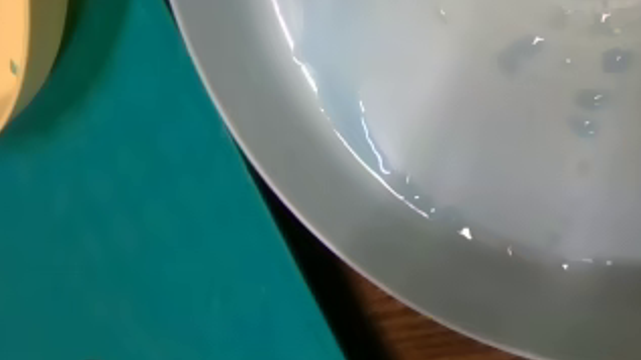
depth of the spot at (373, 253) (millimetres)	152
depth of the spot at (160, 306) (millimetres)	226
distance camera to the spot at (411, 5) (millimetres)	142
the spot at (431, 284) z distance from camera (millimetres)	148
